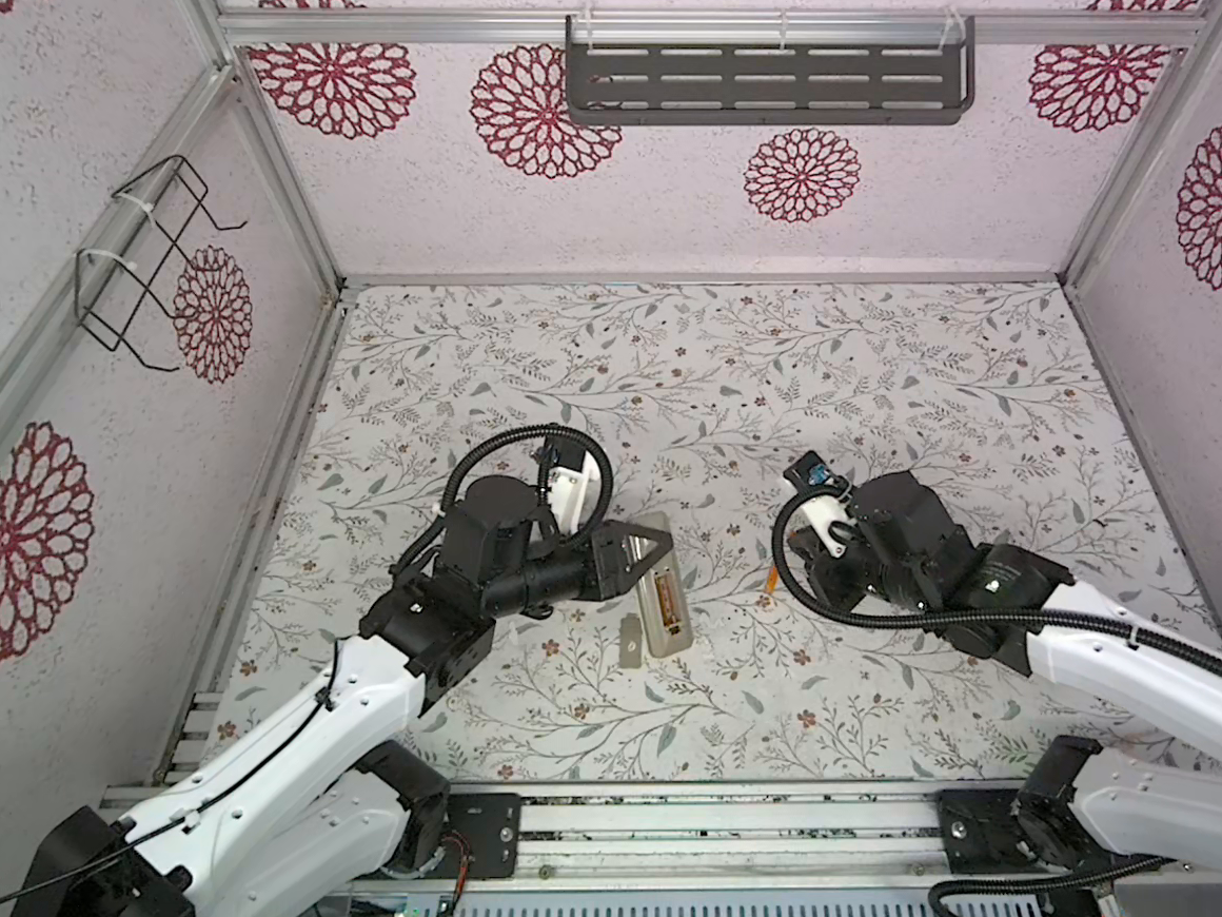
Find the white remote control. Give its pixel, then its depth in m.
(668, 623), 0.738 m
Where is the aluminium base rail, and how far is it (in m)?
(585, 842), 0.762 m
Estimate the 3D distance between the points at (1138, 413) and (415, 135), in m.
1.101
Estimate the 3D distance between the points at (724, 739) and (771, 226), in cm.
73.2
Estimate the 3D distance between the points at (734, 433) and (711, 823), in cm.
46.2
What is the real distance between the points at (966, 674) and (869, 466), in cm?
27.3
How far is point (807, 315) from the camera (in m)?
1.195
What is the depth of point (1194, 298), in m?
1.011
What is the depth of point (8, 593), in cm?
66.8
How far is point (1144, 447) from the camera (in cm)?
109.8
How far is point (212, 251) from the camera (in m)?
0.964
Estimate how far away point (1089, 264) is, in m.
1.228
